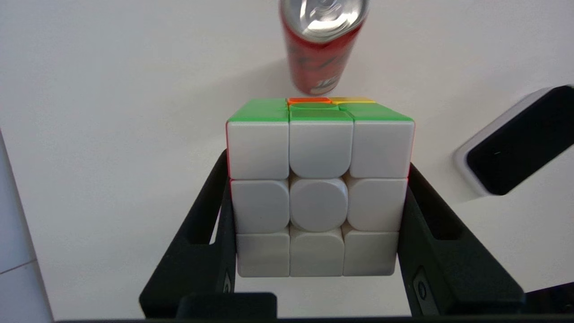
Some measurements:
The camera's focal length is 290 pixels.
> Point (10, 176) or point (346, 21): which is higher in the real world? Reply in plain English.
Point (346, 21) is higher.
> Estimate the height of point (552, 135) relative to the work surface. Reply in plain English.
It's 1.2 inches up.
